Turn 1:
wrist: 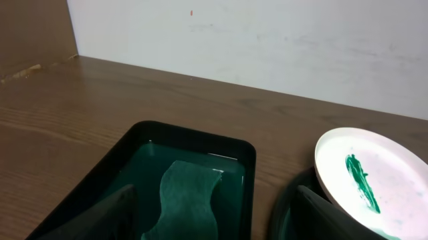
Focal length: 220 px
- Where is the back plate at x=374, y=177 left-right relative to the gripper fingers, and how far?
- Right by 23.3 cm
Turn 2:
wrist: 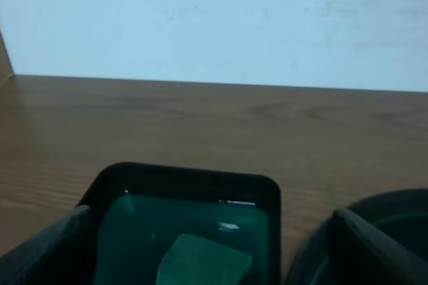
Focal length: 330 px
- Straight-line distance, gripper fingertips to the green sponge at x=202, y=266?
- 19.1 cm
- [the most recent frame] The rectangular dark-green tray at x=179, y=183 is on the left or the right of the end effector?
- Left
